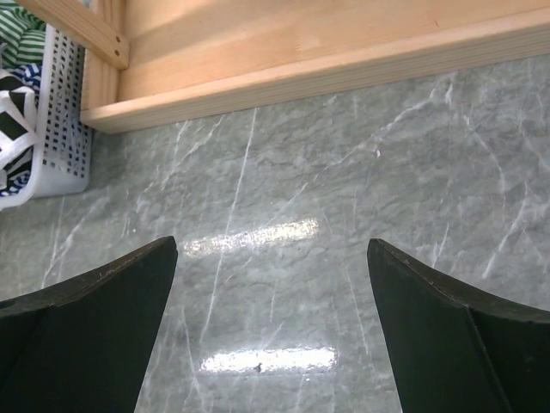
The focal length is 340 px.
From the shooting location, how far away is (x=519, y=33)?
294mm

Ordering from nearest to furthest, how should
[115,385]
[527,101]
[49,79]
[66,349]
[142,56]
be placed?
[66,349] → [115,385] → [527,101] → [49,79] → [142,56]

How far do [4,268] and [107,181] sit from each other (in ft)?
0.784

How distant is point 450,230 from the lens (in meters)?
0.326

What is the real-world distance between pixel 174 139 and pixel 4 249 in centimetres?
35.2

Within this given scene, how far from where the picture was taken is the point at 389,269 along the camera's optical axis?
12.1cm

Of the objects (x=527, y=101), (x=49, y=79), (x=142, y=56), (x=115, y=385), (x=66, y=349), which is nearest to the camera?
(x=66, y=349)

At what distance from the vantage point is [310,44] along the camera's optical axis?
0.402 meters

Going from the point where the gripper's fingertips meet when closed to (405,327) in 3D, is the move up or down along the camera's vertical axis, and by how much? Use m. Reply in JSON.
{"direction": "down", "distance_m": 0.020}

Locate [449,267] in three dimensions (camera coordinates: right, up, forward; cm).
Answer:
(16.1, -6.0, 32.2)

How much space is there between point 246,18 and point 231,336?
1.310 feet

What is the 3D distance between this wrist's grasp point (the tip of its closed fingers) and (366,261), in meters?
0.223

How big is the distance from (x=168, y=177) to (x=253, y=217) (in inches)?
5.42

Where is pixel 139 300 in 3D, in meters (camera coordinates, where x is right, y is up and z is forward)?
(-0.048, -0.032, 0.114)

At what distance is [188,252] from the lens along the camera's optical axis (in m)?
0.422

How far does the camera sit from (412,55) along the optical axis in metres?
0.321

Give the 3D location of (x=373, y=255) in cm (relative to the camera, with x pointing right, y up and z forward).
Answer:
(3.9, -2.2, 14.4)

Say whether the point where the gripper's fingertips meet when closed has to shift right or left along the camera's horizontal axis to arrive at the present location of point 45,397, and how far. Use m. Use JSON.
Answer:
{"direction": "left", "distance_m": 0.046}

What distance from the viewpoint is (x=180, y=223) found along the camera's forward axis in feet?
1.419

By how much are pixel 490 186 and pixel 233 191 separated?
27.5 centimetres

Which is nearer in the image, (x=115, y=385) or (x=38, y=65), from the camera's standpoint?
(x=115, y=385)

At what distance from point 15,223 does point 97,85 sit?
274 mm

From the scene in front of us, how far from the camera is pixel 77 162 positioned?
463 mm

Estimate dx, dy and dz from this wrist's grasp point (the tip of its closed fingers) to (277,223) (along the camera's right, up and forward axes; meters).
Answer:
(0.000, -0.003, 0.239)

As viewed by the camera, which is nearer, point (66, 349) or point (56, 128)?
point (66, 349)

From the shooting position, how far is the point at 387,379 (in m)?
0.325
